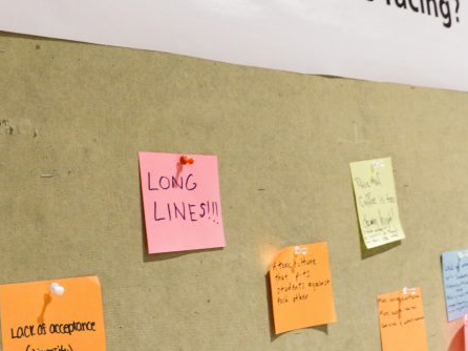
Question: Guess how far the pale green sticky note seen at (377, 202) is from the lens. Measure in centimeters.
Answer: 77.5 centimeters

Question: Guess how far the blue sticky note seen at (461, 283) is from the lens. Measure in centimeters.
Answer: 84.6 centimeters

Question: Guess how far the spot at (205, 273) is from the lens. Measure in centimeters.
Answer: 64.0 centimeters

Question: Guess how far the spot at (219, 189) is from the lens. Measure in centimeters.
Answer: 66.1 centimeters

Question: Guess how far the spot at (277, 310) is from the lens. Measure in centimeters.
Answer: 67.8 centimeters

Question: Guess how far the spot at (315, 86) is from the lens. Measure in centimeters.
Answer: 74.5 centimeters

